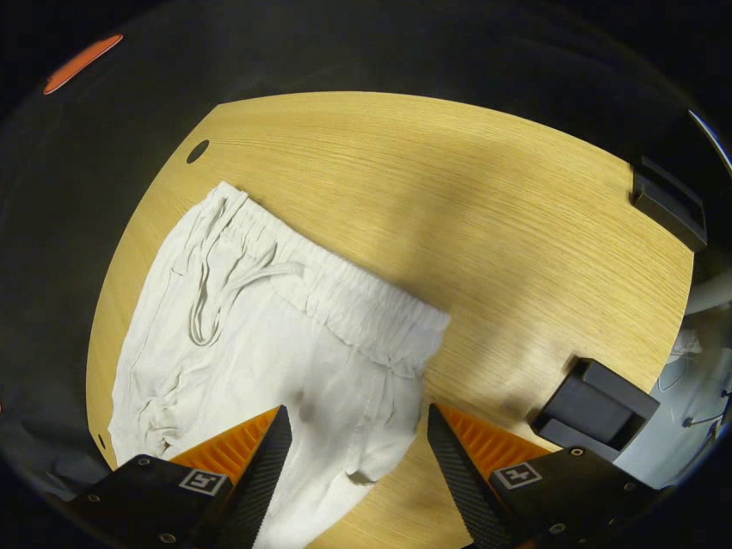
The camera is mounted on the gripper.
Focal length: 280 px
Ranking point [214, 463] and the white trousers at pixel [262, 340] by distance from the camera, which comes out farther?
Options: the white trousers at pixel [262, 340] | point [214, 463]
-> the white trousers at pixel [262, 340]
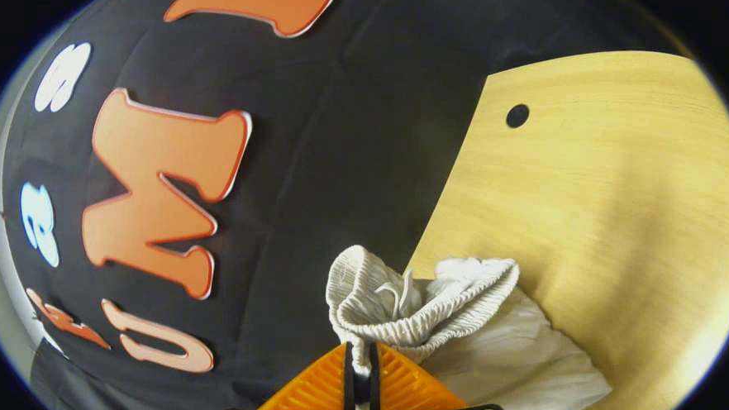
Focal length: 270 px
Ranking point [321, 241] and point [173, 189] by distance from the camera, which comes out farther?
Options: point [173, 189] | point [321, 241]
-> point [321, 241]
